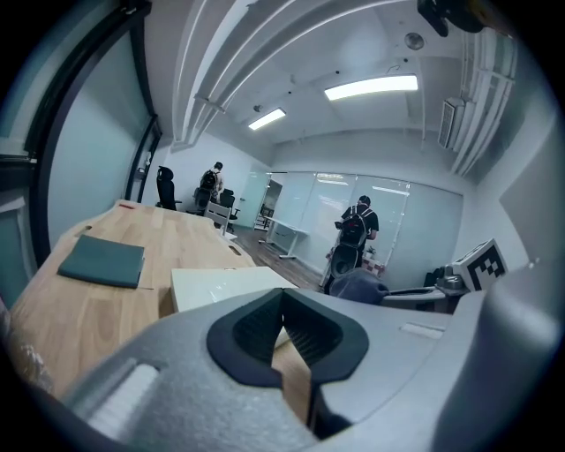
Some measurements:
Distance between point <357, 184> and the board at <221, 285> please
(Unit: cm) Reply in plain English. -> Roughly 322 centimetres in a straight line.
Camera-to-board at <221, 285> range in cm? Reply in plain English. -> Estimated at 29 centimetres.
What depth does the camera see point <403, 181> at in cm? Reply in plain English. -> It's roughly 203 centimetres from the lens.
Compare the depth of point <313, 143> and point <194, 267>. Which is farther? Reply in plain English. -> Point <313, 143> sits farther back.
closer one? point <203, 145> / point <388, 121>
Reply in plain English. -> Closer: point <388, 121>
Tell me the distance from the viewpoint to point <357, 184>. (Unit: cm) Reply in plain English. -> I'd estimate 272 centimetres.
